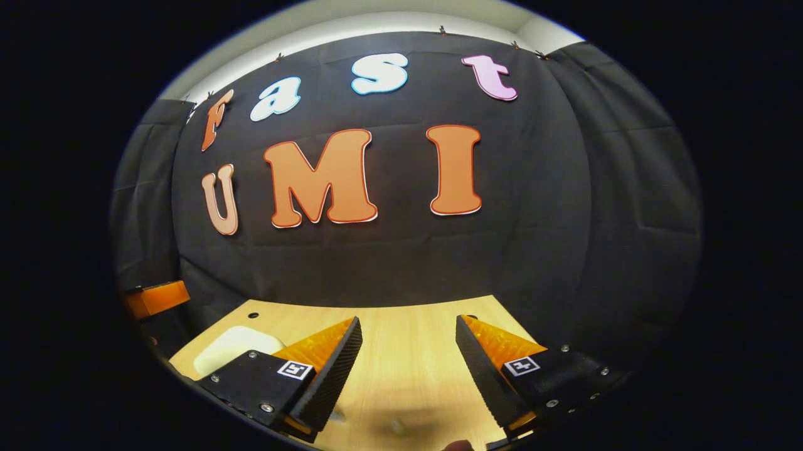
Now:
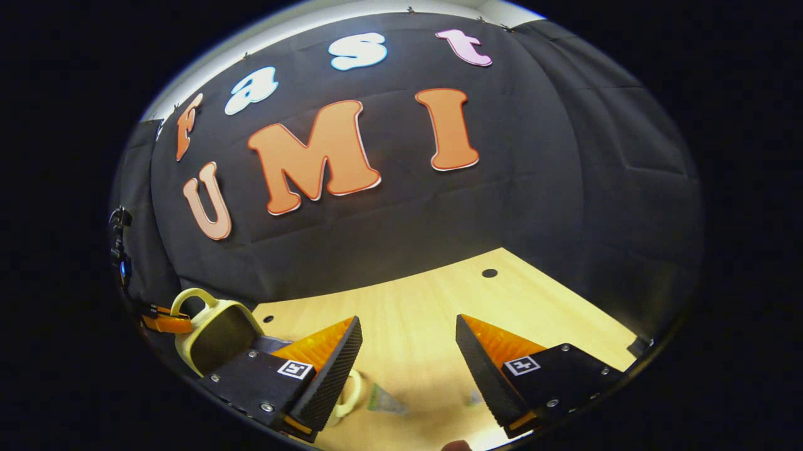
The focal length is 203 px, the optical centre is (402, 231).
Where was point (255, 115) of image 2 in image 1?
[275, 127]
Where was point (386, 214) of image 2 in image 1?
[377, 247]
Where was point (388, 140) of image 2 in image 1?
[391, 176]
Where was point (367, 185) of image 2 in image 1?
[364, 218]
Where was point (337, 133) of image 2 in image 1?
[344, 162]
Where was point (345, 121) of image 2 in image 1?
[353, 151]
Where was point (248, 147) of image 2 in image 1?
[264, 159]
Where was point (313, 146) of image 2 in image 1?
[320, 171]
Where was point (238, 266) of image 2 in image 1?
[237, 263]
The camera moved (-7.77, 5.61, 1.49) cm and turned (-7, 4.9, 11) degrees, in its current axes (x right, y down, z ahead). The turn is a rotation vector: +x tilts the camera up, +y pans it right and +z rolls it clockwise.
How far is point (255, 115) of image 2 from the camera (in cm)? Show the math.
In image 1: (275, 127)
Lens distortion: too large to triangulate
Depth by eye ≈ 38.6 cm
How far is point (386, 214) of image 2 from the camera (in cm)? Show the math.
In image 1: (377, 247)
Lens distortion: small
Without the rotation = (377, 247) rotated by (7, -4.9, -11) degrees = (361, 229)
Shift in x = 361 − 386 = -25 px
Pixels from centre = 361 − 402 = -41 px
Depth = (focal length × move right − pixels from centre × move ahead) / shift = (203 × (-7.77) − (-41) × 1.49) / (-25) = (-1577.31 − (-61.09)) / (-25) = -1516.22 / (-25) = 60.6 cm
